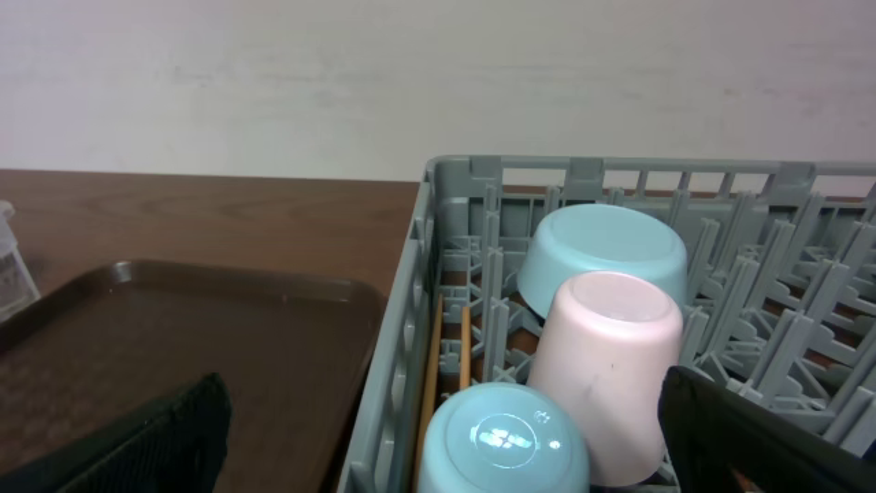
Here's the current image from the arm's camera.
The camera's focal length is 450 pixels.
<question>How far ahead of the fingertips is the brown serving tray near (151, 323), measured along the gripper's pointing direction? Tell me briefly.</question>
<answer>The brown serving tray: 23.3 cm.</answer>
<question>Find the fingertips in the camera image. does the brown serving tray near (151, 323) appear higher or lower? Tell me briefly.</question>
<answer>In the camera image, the brown serving tray near (151, 323) appears higher than the fingertips.</answer>
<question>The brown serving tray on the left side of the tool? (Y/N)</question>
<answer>Y.</answer>
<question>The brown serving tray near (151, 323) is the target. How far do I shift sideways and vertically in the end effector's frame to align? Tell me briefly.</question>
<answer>Shift 23.7 cm left and 14.2 cm down.</answer>
